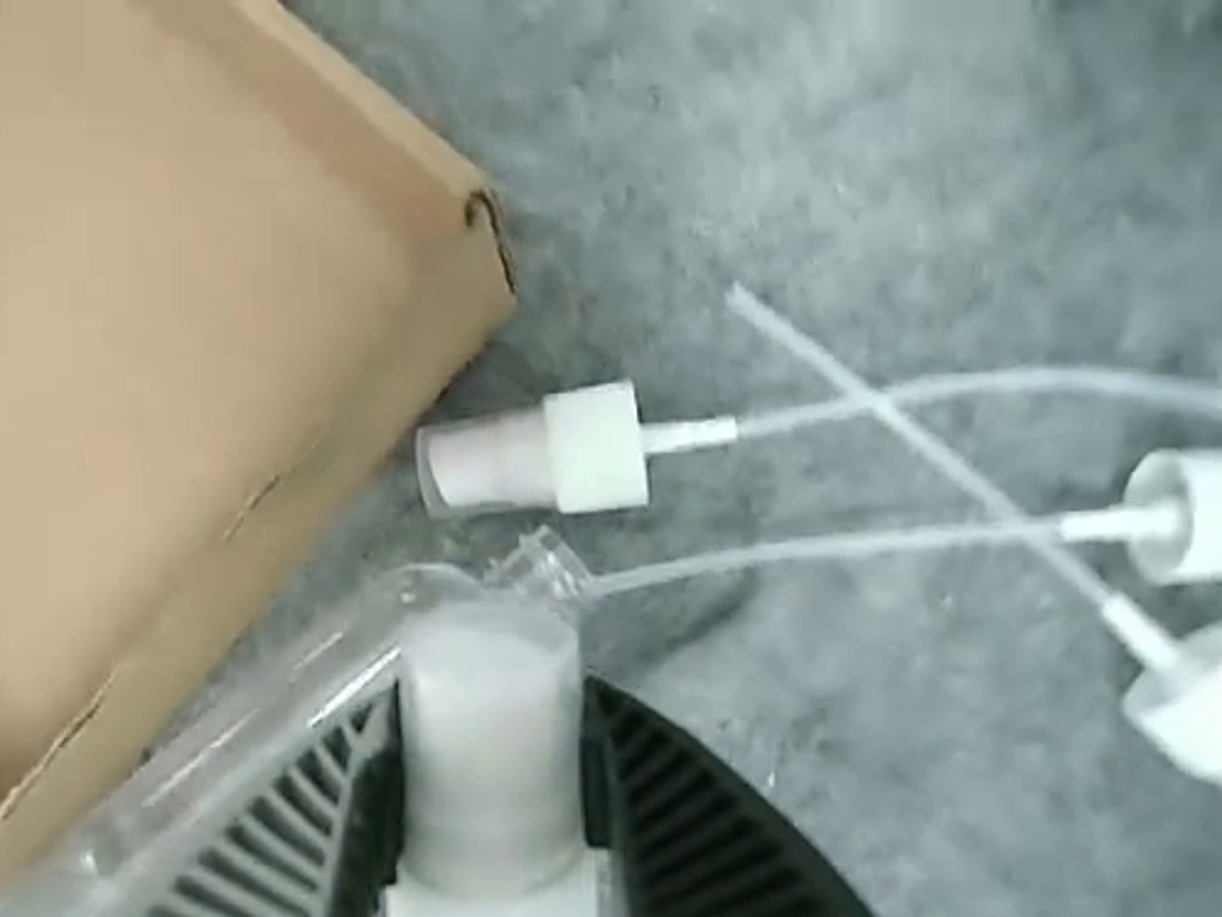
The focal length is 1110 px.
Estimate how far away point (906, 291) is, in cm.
18.5
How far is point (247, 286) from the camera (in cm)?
18.9
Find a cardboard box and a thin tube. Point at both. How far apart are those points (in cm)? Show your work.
Cardboard box: pixel (129, 271), depth ≈ 18.8 cm
Thin tube: pixel (1117, 522), depth ≈ 18.6 cm
Offset in the image plane ≈ 17.0 cm
Depth offset = 18.8 - 18.6 = 0.2 cm
Straight-line distance = √(offset in the image plane² + depth offset²) = √(17.0² + 0.2²) = 17.0 cm
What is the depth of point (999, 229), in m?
0.184
